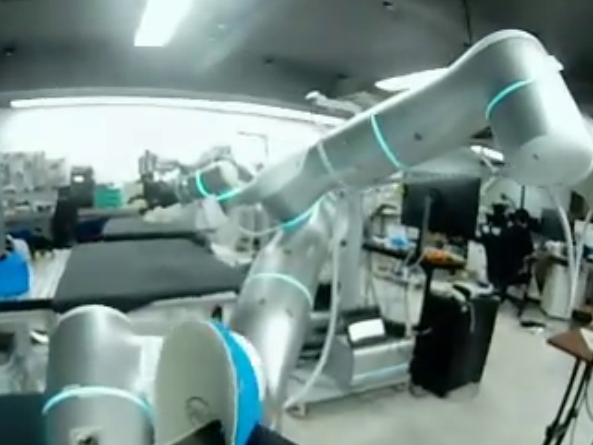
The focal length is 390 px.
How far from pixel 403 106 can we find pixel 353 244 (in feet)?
5.675

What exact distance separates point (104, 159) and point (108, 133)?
1.108 ft

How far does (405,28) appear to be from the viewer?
11.241ft

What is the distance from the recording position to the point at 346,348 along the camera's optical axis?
74.18 inches

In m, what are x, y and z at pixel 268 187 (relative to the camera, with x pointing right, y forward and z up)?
(-0.042, 0.607, 0.055)

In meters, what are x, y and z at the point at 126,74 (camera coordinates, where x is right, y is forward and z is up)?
(-1.928, 4.136, 1.848)

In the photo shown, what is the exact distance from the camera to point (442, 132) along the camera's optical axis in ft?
1.485

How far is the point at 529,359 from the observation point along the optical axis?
2594 mm

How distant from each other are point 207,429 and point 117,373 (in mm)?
240

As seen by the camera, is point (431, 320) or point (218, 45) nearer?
point (431, 320)

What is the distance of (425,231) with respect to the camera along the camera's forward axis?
2184 mm

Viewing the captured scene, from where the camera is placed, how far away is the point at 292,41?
3.929 metres

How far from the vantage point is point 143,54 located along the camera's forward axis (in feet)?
13.033

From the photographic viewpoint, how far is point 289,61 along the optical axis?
4.484m

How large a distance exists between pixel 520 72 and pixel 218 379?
446mm

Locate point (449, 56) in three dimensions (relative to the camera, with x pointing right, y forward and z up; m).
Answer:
(1.750, 3.867, 1.892)

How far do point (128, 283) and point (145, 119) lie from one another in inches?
150.39

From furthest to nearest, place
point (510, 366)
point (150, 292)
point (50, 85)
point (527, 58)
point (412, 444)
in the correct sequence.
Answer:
point (50, 85), point (510, 366), point (412, 444), point (150, 292), point (527, 58)

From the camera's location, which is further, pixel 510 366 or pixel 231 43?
pixel 231 43

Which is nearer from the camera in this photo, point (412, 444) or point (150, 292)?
point (150, 292)

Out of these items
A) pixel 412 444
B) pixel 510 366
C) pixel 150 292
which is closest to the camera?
pixel 150 292

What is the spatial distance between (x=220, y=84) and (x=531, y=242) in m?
3.945

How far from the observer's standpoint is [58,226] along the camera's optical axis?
3.508m
